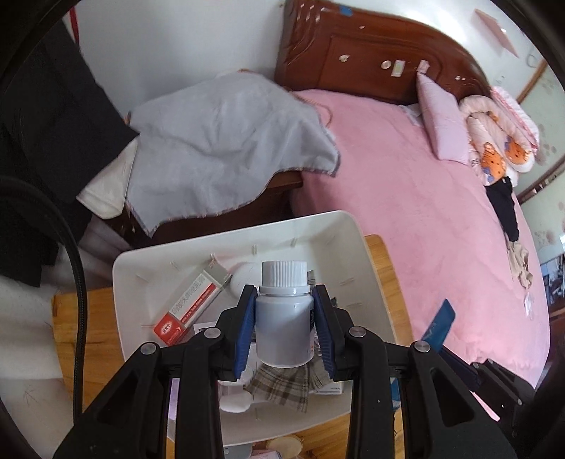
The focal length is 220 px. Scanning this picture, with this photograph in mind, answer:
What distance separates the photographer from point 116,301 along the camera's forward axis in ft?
0.564

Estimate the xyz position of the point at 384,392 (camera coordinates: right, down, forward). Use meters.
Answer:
(0.031, 0.049, 0.048)

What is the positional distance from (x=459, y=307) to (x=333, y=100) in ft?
2.478

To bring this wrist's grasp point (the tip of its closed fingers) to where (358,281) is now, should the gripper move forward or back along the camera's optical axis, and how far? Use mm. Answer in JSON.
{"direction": "forward", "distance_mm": 114}

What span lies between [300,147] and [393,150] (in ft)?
1.107

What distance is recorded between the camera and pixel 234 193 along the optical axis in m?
0.475

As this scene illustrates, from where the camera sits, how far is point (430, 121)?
23.63 inches

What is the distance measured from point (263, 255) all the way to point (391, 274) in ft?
0.679

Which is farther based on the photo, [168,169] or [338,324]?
[168,169]

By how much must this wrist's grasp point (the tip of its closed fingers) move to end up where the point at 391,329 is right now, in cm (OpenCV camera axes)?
(11.8, 6.7, 6.6)

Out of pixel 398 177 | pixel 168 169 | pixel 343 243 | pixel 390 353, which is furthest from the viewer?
pixel 398 177

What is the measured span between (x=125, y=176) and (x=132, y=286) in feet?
0.847

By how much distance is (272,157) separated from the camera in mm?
449

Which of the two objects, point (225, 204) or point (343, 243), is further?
point (225, 204)

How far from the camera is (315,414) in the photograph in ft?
0.583

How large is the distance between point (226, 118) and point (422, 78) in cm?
76.4

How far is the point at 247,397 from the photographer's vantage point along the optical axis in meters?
0.162

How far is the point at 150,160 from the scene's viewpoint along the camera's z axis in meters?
0.382

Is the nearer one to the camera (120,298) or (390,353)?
(390,353)

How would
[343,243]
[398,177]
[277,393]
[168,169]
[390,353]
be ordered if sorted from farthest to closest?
[398,177] > [168,169] > [343,243] > [277,393] > [390,353]

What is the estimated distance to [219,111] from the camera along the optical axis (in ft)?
1.336

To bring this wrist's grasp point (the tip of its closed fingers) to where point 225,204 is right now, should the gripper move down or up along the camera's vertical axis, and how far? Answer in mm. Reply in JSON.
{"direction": "up", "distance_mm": 108}

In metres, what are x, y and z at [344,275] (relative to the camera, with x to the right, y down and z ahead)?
(0.080, 0.051, 0.269)

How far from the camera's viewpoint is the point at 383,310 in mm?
208

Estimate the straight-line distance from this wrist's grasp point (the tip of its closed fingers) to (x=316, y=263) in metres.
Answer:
0.179

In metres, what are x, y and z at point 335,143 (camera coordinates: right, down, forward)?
(0.141, -0.246, 0.524)

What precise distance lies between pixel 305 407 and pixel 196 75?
869 millimetres
